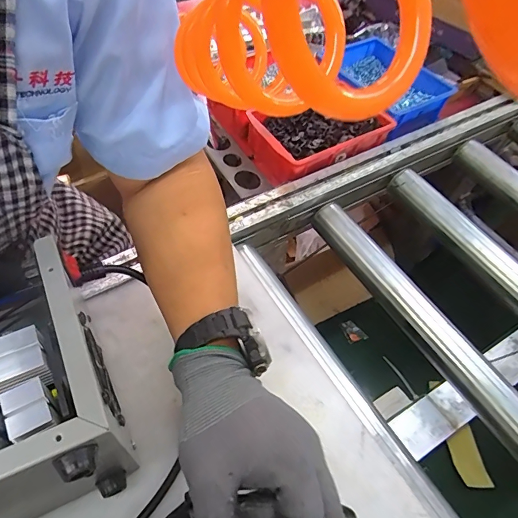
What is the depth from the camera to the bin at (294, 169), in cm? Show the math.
Opposite edges: (249, 124), (395, 126)
Physical size parallel to the image plane ≈ 22.8 cm
Apparent size = √((395 − 249)² + (126 − 124)²) = 146 px
Focal length ≈ 410 px
Distance = focal length × physical size ÷ apparent size = 410 × 22.8 ÷ 146 = 64.0 cm
